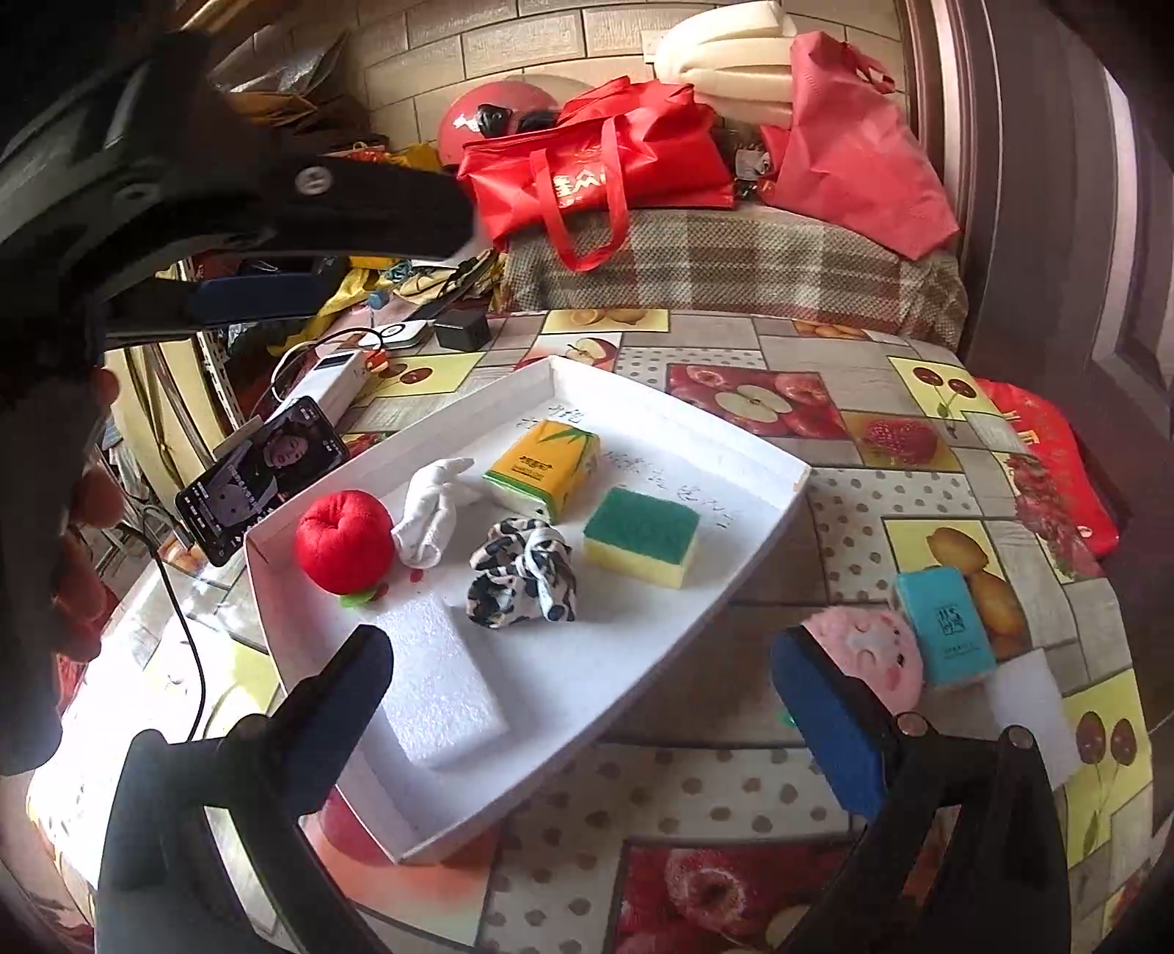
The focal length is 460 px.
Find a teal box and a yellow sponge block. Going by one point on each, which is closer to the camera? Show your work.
Teal box: at (935, 601), depth ≈ 18.9 cm
Yellow sponge block: at (637, 534), depth ≈ 24.6 cm
Depths: 18.9 < 24.6
Closer: teal box
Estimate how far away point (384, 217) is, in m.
0.060
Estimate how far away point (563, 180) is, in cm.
53.0
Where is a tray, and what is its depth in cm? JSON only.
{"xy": [564, 680], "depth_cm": 21.4}
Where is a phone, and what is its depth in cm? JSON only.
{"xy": [295, 448], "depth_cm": 33.2}
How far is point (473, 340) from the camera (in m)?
0.518
